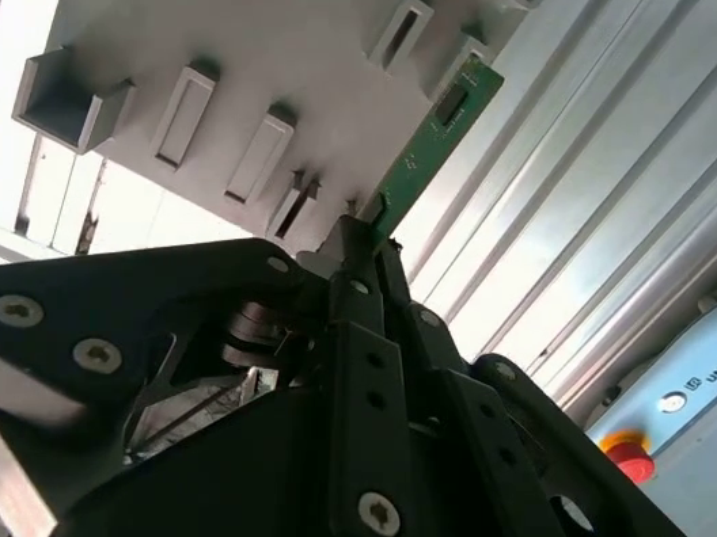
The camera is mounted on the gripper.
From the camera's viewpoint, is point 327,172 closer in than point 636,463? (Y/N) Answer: Y.
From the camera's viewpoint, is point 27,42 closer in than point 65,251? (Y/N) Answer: Y.
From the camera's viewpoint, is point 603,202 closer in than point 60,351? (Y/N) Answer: N.
